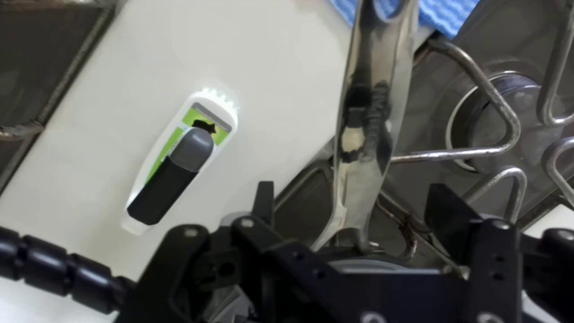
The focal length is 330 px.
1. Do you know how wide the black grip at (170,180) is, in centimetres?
about 2.0 centimetres
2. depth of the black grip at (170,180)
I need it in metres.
about 0.195 metres
